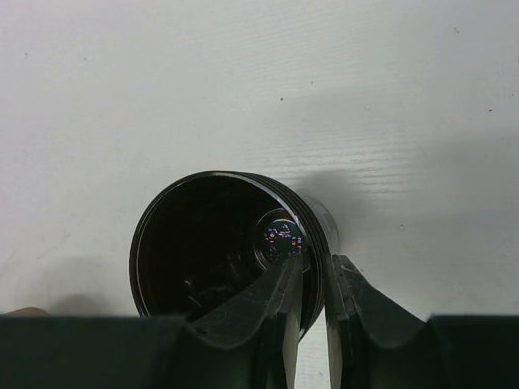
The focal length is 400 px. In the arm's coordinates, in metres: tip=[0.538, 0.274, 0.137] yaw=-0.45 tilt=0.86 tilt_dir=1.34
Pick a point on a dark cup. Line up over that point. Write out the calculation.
Dark cup: pixel (217, 227)
Going straight down, the gripper lands at: (309, 241)
Error right in the image ≈ -0.057 m
Error up in the image ≈ -0.001 m
Image right, in the arm's axes = (cos(yaw), sin(yaw)) = (cos(-0.45), sin(-0.45)) = (0.900, -0.435)
Image up, in the arm's axes = (-sin(yaw), cos(yaw)) = (0.435, 0.900)
Move = error right × image right + error up × image up = -0.057 × (0.900, -0.435) + (-0.001) × (0.435, 0.900) = (-0.052, 0.024) m
New position = tip + move = (0.538, 0.274) + (-0.052, 0.024) = (0.486, 0.298) m
Length of the move = √((-0.052)² + 0.024²) = 0.057 m
Already lined up (within 0.02 m)? 0.057 ≥ 0.02, so no
